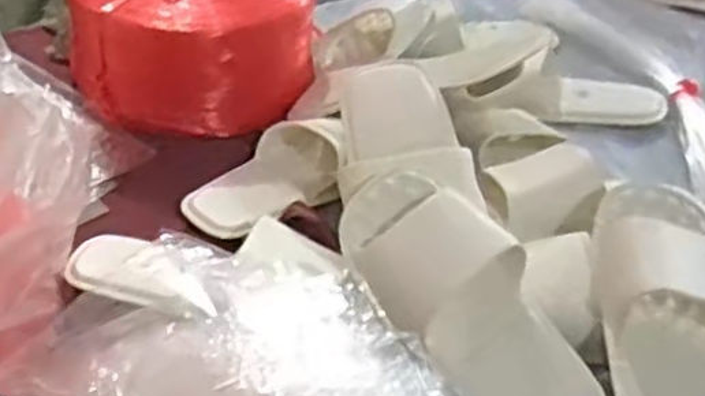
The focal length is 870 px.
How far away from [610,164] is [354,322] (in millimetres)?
385

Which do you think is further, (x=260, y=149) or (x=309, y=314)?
(x=260, y=149)

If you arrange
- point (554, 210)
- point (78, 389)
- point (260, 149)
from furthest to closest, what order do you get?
point (260, 149) → point (554, 210) → point (78, 389)

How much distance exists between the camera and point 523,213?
725 millimetres

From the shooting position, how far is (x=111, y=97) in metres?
0.840

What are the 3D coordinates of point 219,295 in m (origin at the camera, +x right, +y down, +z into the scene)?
(-0.094, 0.068, 0.598)

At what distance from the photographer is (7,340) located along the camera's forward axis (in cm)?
53.8

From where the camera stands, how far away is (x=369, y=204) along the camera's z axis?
668 millimetres

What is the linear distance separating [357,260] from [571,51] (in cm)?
47.3

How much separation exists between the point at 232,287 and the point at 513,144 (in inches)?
13.78

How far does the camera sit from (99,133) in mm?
816

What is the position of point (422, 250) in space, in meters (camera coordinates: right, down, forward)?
(0.047, 0.038, 0.634)

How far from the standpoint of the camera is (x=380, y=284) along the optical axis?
641 mm

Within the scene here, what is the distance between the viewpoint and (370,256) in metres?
0.645

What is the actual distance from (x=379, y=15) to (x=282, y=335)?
0.487m

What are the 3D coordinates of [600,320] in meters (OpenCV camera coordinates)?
(0.168, 0.088, 0.647)

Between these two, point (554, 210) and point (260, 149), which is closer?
point (554, 210)

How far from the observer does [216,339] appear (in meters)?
0.557

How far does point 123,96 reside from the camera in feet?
2.763

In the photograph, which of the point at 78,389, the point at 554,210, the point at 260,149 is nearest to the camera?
the point at 78,389

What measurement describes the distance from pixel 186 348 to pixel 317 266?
0.443 feet

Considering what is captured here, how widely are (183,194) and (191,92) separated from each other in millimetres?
151
